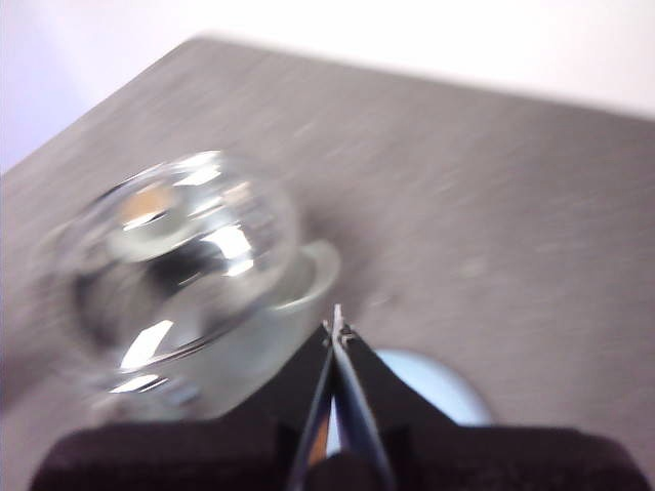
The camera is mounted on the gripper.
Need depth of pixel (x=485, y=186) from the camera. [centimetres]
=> Somewhere near 60.5cm.
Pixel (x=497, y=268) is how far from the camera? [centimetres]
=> Close to 52.4cm.
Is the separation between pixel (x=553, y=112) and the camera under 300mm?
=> No.
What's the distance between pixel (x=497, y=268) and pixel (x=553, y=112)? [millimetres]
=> About 300mm apart.
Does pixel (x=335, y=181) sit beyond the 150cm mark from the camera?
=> No.
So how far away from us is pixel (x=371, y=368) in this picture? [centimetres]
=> Roughly 10.0cm.
